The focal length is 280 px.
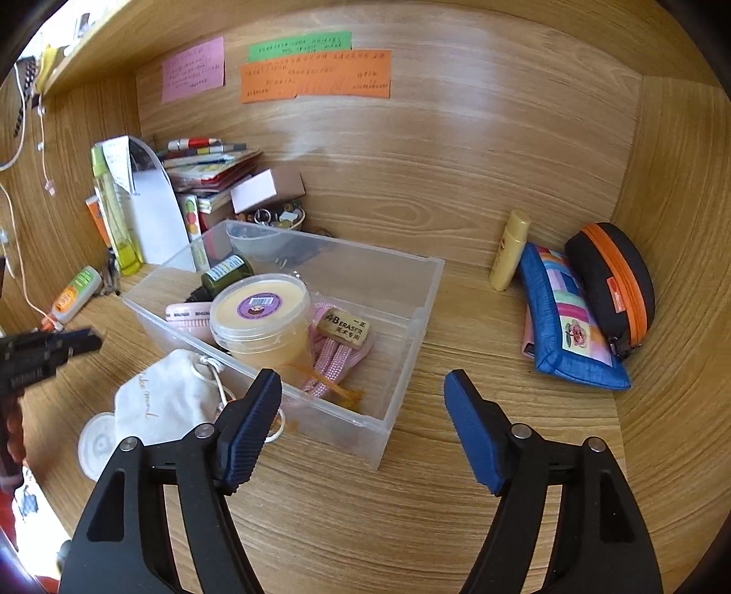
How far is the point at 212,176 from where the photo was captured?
26.9cm

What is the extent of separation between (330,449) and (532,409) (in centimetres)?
18.1

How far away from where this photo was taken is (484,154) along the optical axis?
0.278 metres

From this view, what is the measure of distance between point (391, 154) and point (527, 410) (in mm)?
319

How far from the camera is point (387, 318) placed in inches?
11.46

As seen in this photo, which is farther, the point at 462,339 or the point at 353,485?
the point at 462,339

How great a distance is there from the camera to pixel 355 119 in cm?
29.3

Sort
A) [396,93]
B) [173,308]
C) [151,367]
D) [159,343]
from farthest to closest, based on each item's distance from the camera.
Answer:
[396,93] > [159,343] > [173,308] > [151,367]

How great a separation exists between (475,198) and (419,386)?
0.239m

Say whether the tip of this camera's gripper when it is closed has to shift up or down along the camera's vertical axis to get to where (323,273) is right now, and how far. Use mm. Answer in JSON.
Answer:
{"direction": "up", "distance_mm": 68}

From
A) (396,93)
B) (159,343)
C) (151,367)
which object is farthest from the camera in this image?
(396,93)

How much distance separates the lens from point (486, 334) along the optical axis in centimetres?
28.0

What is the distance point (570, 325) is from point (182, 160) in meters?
0.500

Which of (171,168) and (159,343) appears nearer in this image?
(159,343)

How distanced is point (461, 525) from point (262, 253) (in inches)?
13.19

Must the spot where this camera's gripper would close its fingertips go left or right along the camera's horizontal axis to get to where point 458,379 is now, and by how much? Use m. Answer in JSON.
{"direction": "right", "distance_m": 0.036}

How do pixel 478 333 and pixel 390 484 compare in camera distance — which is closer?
pixel 390 484

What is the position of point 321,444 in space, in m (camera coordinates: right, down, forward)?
(-0.030, 0.106, 0.192)

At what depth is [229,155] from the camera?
291 mm

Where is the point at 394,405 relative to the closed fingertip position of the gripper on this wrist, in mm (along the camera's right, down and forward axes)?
(16, 15, 6)

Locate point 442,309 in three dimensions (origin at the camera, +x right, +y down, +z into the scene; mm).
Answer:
(92, 7, 309)

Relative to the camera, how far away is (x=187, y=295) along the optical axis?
272 mm

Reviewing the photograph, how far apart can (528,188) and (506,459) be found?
0.334 metres

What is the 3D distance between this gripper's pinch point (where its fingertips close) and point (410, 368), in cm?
3.6

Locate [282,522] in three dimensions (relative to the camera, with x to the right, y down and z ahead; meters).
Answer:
(-0.053, 0.148, 0.142)

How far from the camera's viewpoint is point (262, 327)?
151mm

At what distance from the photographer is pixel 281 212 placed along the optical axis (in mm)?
343
